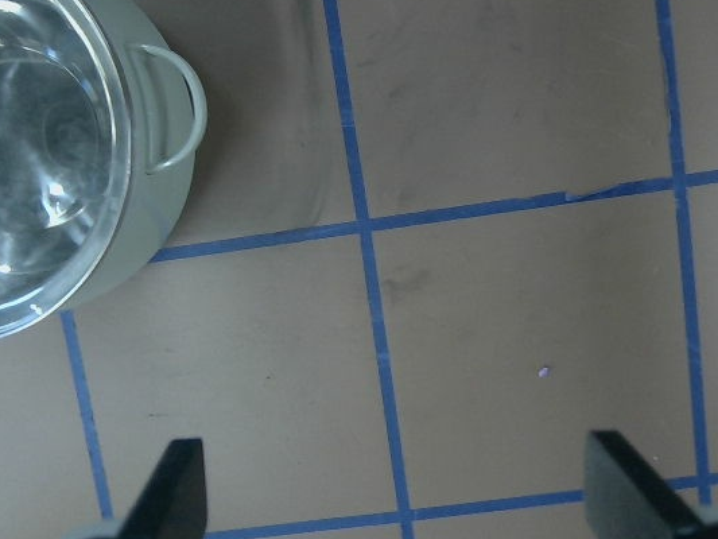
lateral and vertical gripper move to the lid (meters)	left by 0.241, up by 0.104
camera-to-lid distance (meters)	0.436
